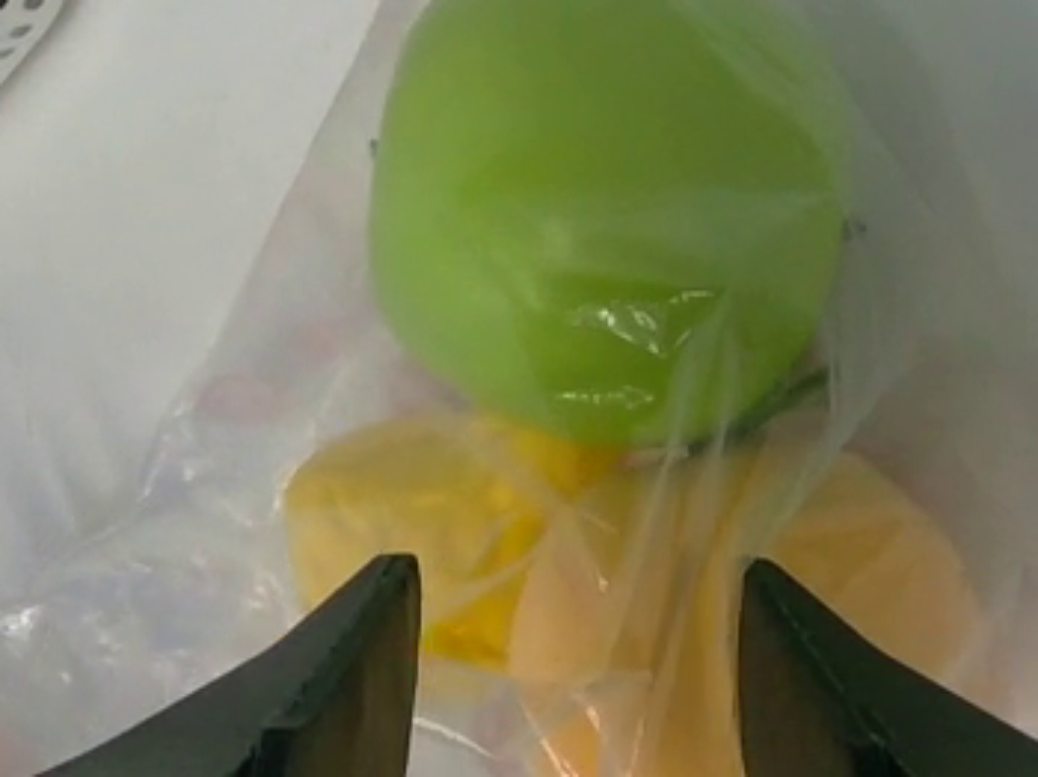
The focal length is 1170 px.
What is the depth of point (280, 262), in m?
0.303
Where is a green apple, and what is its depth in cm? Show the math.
Location: (615, 146)
Endpoints: (374, 171), (843, 218)
Apparent size = sqrt((843 - 374)**2 + (218 - 171)**2) = 471 px
True size ~ 6.8 cm
Distance from the camera = focal length * true size / apparent size = 1170 * 6.8 / 471 = 16.9 cm
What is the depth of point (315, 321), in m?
0.300
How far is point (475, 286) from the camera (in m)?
0.161
